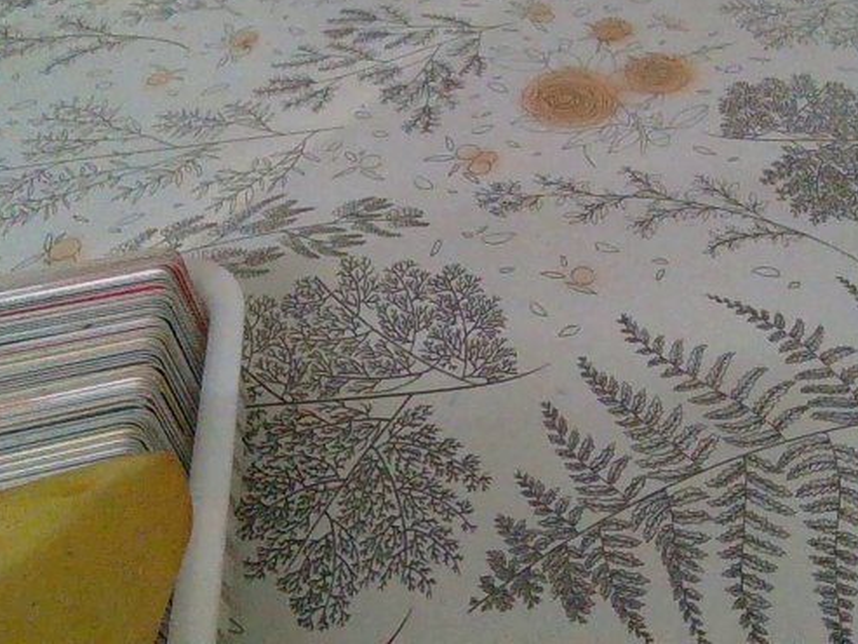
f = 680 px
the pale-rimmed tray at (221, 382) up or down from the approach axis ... down
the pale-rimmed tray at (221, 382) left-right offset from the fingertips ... 65 mm left
